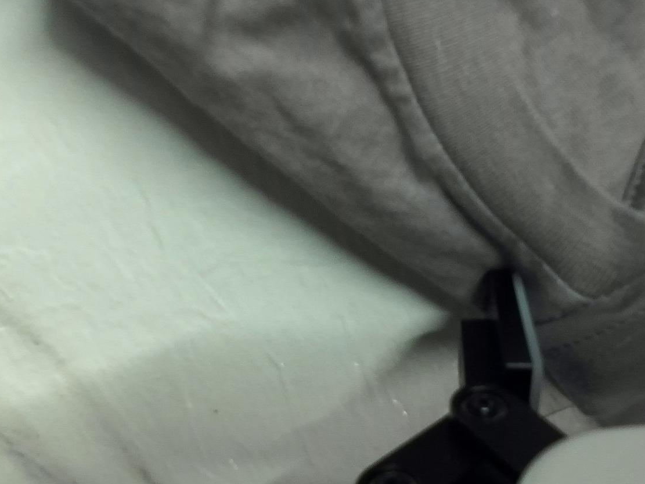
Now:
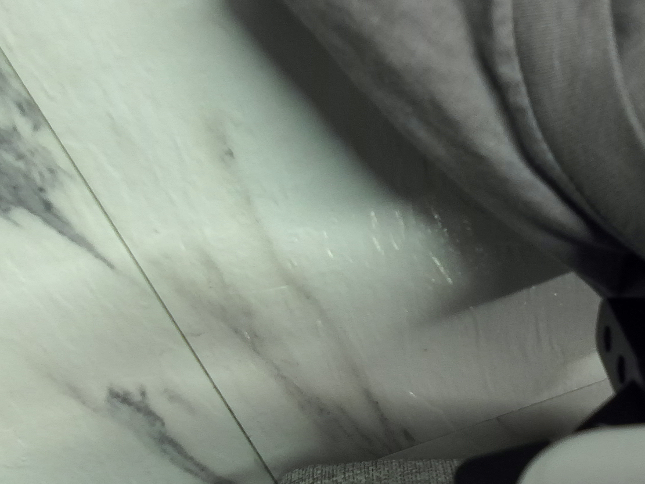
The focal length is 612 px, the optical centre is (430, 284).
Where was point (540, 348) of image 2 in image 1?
[375, 405]
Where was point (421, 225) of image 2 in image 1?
[179, 240]
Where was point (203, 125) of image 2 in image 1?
out of view
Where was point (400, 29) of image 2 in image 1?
moved
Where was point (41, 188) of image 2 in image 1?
out of view
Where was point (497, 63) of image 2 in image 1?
moved
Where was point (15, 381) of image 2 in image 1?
out of view
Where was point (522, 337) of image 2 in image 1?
[348, 390]
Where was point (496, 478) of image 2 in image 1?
on the gripper
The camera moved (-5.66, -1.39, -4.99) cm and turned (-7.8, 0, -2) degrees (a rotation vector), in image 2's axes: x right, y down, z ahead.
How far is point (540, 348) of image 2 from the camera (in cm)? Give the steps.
In image 1: (375, 405)
Lens distortion: small
Corrected for the turn = (375, 405) rotated by (7.8, 0, 2) degrees = (373, 318)
Shift in x = 373 - 540 = -167 px
Pixels from centre = 373 - 430 = -57 px
Depth = (focal length · move right - pixels from centre · move ahead) / shift = (612 · (-5.66) - (-57) · (-4.99)) / (-167) = (-3463.92 - 284.43) / (-167) = -3748.35 / (-167) = 22.4 cm
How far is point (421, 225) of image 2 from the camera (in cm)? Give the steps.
In image 1: (179, 240)
Lens distortion: small
Corrected for the turn = (179, 240) rotated by (7.8, 0, 2) degrees = (177, 146)
Shift in x = 177 - 421 = -244 px
Pixels from centre = 177 - 430 = -253 px
Depth = (focal length · move right - pixels from centre · move ahead) / shift = (612 · (-5.66) - (-253) · (-4.99)) / (-244) = (-3463.92 - 1262.47) / (-244) = -4726.39 / (-244) = 19.4 cm
